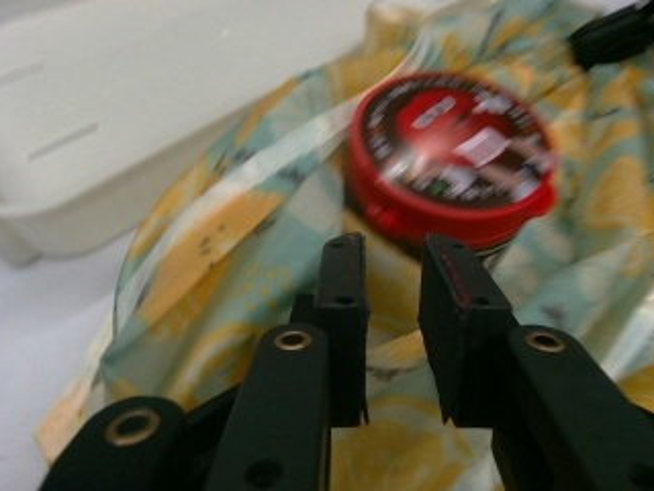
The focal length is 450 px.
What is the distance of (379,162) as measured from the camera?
0.127 m

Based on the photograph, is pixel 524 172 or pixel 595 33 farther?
pixel 595 33

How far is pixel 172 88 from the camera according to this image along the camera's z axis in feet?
0.811

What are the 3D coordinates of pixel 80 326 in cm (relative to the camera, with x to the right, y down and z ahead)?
(-9.5, 3.1, 17.5)

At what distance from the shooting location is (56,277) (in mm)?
186

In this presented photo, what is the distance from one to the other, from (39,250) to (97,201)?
0.114ft

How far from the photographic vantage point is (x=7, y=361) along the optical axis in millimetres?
167

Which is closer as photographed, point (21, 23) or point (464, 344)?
point (464, 344)

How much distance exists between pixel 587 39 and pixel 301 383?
27.2 centimetres

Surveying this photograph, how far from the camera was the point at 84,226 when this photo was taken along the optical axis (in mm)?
176

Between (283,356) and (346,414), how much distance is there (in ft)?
0.059

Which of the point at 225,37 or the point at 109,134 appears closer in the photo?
the point at 109,134

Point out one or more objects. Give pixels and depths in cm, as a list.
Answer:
- red-lidded round jar (452, 154): 12.7 cm

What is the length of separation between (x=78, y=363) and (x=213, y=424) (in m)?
0.126

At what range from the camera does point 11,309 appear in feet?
0.583

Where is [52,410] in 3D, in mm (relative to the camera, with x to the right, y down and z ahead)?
(-94, 56, 156)

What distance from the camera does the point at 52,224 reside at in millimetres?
167

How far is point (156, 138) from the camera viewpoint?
0.745 feet
